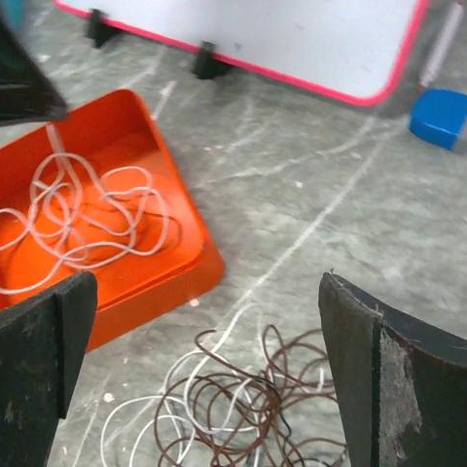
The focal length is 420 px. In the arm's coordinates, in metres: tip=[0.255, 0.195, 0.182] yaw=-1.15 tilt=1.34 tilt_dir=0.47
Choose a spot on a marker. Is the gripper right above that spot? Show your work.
Marker: pixel (440, 51)
Spot straight below the gripper: (264, 365)
Offset right in the image ≈ 0.171 m
Offset up in the image ≈ 0.262 m
Image right, in the arm's axes = (cos(yaw), sin(yaw)) = (cos(-1.15), sin(-1.15)) = (0.408, -0.913)
Image up, in the arm's axes = (-sin(yaw), cos(yaw)) = (0.913, 0.408)
Move = offset right · image right + offset up · image up = 0.171 · (0.408, -0.913) + 0.262 · (0.913, 0.408) = (0.309, -0.049) m
Goal = tip + move = (0.255, 0.195) + (0.309, -0.049) = (0.564, 0.146) m
Length of the move = √(0.309² + (-0.049)²) = 0.313 m
Lined up (within 0.02 m)? 0.313 ≥ 0.02, so no
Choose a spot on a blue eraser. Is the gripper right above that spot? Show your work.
Blue eraser: pixel (448, 116)
Spot straight below the gripper: (264, 365)
Offset right in the image ≈ 0.156 m
Offset up in the image ≈ 0.180 m
Image right, in the arm's axes = (cos(yaw), sin(yaw)) = (cos(-1.15), sin(-1.15)) = (0.408, -0.913)
Image up, in the arm's axes = (-sin(yaw), cos(yaw)) = (0.913, 0.408)
Move = offset right · image right + offset up · image up = 0.156 · (0.408, -0.913) + 0.180 · (0.913, 0.408) = (0.228, -0.069) m
Goal = tip + move = (0.255, 0.195) + (0.228, -0.069) = (0.483, 0.126) m
Length of the move = √(0.228² + (-0.069)²) = 0.238 m
Lined up (within 0.02 m)? 0.238 ≥ 0.02, so no
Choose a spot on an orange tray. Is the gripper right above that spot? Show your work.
Orange tray: pixel (147, 284)
Spot straight below the gripper: (264, 365)
Offset right in the image ≈ -0.070 m
Offset up in the image ≈ 0.046 m
Image right, in the arm's axes = (cos(yaw), sin(yaw)) = (cos(-1.15), sin(-1.15)) = (0.408, -0.913)
Image up, in the arm's axes = (-sin(yaw), cos(yaw)) = (0.913, 0.408)
Move = offset right · image right + offset up · image up = -0.070 · (0.408, -0.913) + 0.046 · (0.913, 0.408) = (0.013, 0.083) m
Goal = tip + move = (0.255, 0.195) + (0.013, 0.083) = (0.268, 0.278) m
Length of the move = √(0.013² + 0.083²) = 0.084 m
Lined up (within 0.02 m)? 0.084 ≥ 0.02, so no
